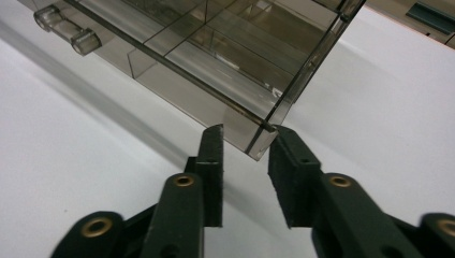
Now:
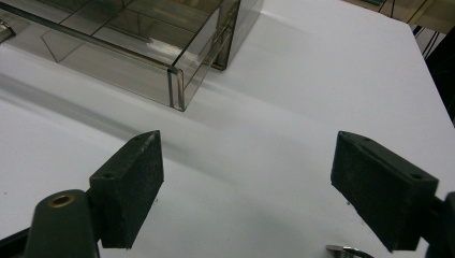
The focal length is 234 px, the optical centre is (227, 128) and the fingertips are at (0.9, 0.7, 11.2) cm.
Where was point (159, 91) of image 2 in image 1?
[239, 137]
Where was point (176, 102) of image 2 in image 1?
[254, 151]
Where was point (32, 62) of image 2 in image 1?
[103, 63]
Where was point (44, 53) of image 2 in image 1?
[125, 68]
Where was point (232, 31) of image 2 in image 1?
[314, 69]
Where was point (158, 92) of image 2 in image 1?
[237, 138]
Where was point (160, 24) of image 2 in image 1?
[228, 40]
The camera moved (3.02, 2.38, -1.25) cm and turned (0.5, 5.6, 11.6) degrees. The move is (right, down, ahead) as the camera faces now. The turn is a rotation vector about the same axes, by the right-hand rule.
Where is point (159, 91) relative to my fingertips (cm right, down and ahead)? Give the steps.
Match in image 1: (239, 137)
Lens distortion: small
Corrected for the turn = (239, 137) rotated by (-0.5, -5.6, -11.6) degrees = (218, 139)
Shift in x = 218 - 159 = 59 px
Pixels from centre = 218 - 227 = -9 px
Depth = (focal length * move right - pixels from centre * move ahead) / shift = (234 * 3.02 - (-9) * (-1.25)) / 59 = (706.68 - 11.25) / 59 = 695.43 / 59 = 11.8 cm
Right of the camera = (x - centre x) * depth / focal length = (159 - 227) * 11.8 / 234 = -3.4 cm
Down from the camera = (y - centre y) * depth / focal length = (91 - 128) * 11.8 / 234 = -1.9 cm
Offset = (right, down, depth) - fingertips = (-3.4, -1.9, 11.8) - (0.9, 0.7, 11.2) = (-4.3, -2.6, 0.6) cm
Between the fingers? no
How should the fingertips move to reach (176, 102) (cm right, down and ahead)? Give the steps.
Match in image 1: (254, 151)
Lens distortion: small
Corrected for the turn = (254, 151) rotated by (-0.5, -5.6, -11.6) degrees = (235, 149)
Shift in x = 235 - 176 = 59 px
Pixels from centre = 235 - 227 = 8 px
Depth = (focal length * move right - pixels from centre * move ahead) / shift = (234 * 3.02 - 8 * (-1.25)) / 59 = (706.68 - (-10)) / 59 = 716.68 / 59 = 12.1 cm
Right of the camera = (x - centre x) * depth / focal length = (176 - 227) * 12.1 / 234 = -2.6 cm
Down from the camera = (y - centre y) * depth / focal length = (102 - 128) * 12.1 / 234 = -1.3 cm
Offset = (right, down, depth) - fingertips = (-2.6, -1.3, 12.1) - (0.9, 0.7, 11.2) = (-3.5, -2.0, 0.9) cm
Between the fingers? no
